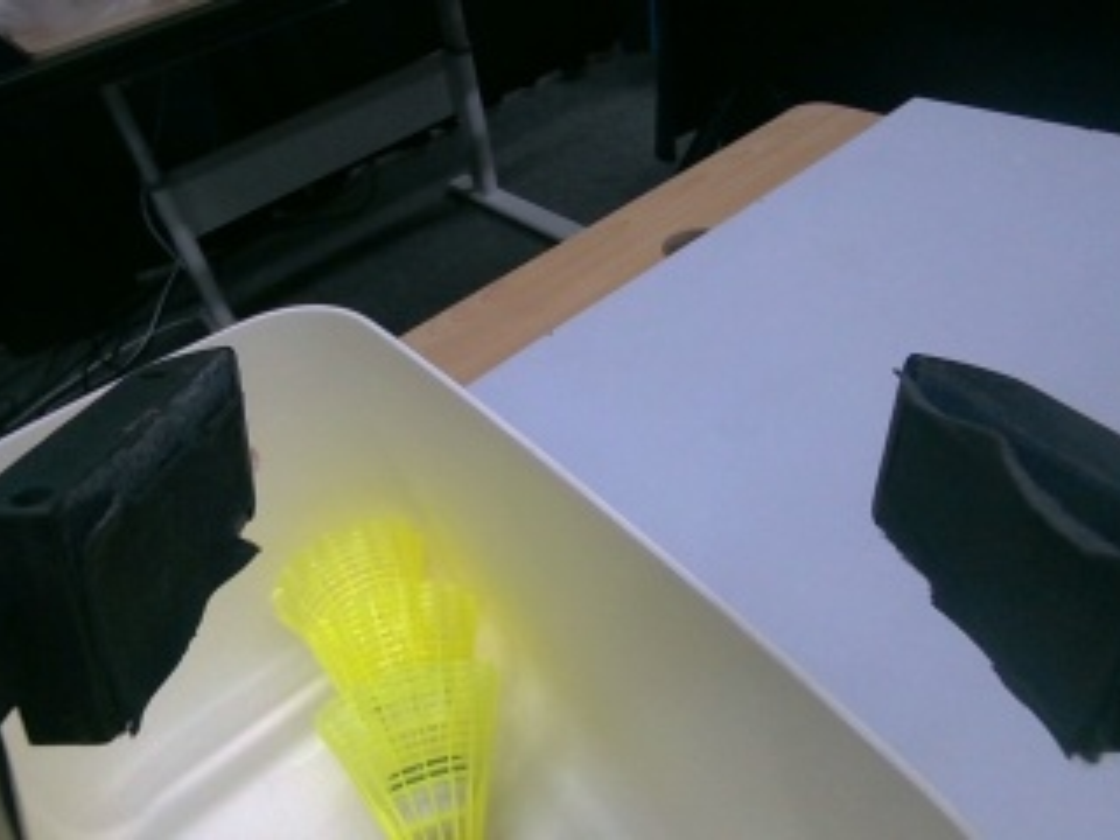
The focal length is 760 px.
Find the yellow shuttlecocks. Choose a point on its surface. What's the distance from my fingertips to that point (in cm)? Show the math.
Where the fingertips would meet: at (579, 434), depth ≈ 11.2 cm
Yellow shuttlecocks: at (407, 698), depth ≈ 25.7 cm
Forward = object depth - fingertip depth = 25.7 - 11.2 = 14.5 cm
Right of the fingertips ≈ -4.5 cm
Down from the fingertips ≈ 9.2 cm
Straight-line distance = √(forward² + right² + down²) = √(14.5² + (-4.5)² + 9.2²) = 17.8 cm
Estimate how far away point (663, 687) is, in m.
0.193
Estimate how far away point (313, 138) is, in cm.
171.8
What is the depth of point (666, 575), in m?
0.161
